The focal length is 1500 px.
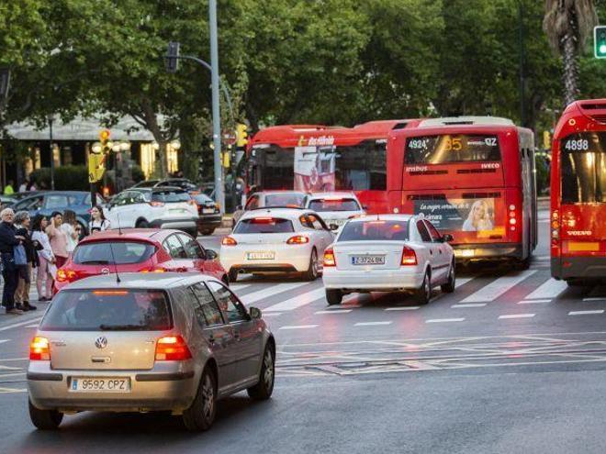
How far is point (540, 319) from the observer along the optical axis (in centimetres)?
2183

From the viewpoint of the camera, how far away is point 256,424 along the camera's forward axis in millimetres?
13100

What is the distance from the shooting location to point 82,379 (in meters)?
12.4

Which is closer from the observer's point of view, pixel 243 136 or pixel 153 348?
pixel 153 348

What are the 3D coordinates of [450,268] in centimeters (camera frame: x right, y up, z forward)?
(267, -75, 2714)

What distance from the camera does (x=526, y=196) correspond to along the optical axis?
31.7 m

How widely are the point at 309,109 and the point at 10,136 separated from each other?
588 inches

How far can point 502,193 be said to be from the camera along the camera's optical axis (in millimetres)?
30011

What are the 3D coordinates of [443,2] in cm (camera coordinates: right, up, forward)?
(716, 1150, 7672)

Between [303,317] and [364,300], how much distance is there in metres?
3.16

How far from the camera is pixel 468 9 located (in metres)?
76.3

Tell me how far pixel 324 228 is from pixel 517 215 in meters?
4.14

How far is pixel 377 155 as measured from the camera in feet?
151

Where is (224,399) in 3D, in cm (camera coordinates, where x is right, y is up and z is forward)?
(-78, -172, 1496)

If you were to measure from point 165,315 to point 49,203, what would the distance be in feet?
114

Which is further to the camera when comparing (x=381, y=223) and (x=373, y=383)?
(x=381, y=223)

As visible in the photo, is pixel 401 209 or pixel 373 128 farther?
pixel 373 128

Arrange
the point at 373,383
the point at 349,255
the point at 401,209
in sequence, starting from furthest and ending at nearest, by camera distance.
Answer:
the point at 401,209
the point at 349,255
the point at 373,383

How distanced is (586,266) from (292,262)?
7.22m

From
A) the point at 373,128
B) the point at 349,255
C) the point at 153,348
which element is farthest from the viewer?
the point at 373,128

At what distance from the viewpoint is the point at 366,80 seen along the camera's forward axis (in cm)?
7671

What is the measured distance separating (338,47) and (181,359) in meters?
58.5

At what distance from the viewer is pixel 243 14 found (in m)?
65.3
